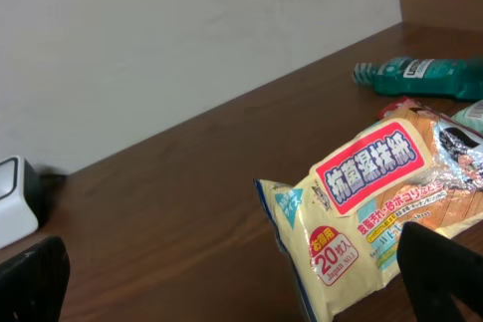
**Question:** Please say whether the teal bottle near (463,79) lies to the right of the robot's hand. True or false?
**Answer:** true

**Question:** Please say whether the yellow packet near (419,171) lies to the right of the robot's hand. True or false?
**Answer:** true

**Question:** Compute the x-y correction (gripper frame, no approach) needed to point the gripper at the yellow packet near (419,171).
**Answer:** 0.154 m to the right, 0.057 m down

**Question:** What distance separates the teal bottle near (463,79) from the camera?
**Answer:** around 0.380 m

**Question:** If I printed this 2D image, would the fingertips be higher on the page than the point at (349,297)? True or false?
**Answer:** true

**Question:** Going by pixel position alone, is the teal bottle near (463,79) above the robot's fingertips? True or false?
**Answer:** true

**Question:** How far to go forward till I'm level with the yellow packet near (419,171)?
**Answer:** around 0.152 m

